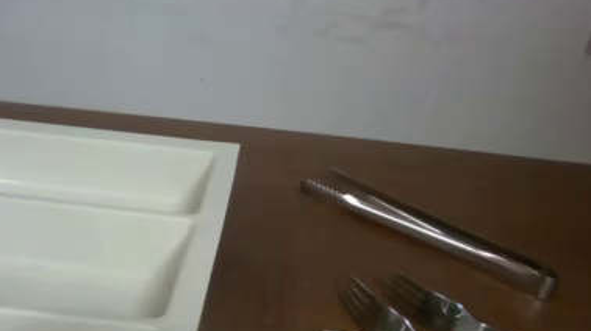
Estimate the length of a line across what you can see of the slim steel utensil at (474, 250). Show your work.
Actual size: about 19.3 cm
Edge pixels: (343, 191), (555, 287)
Size in the image = sqrt((555 - 343)^2 + (287 - 191)^2) = 233 px
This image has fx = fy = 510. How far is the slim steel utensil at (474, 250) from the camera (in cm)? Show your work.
Depth = focal length * actual size / size in the image = 510 * 19.3 / 233 = 42.2 cm
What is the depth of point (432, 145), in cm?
61.7
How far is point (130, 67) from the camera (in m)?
0.586
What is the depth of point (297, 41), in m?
0.561
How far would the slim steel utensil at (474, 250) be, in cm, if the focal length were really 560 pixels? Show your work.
Depth = focal length * actual size / size in the image = 560 * 19.3 / 233 = 46.4 cm
